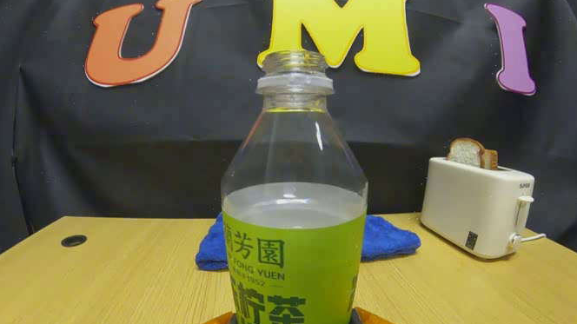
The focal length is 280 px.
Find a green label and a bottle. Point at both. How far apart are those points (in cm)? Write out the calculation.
Green label: at (292, 265), depth ≈ 9.1 cm
Bottle: at (295, 182), depth ≈ 9.2 cm
Gap in the image plane ≈ 3.1 cm
Depth gap = 9.2 - 9.1 = 0.1 cm
Straight-line distance = √(gap in the image plane² + depth gap²) = √(3.1² + 0.1²) = 3.1 cm
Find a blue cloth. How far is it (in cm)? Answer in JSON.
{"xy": [392, 241], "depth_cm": 39.7}
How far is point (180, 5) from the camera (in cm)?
44.0
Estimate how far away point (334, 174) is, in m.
0.095
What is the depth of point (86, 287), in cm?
28.2
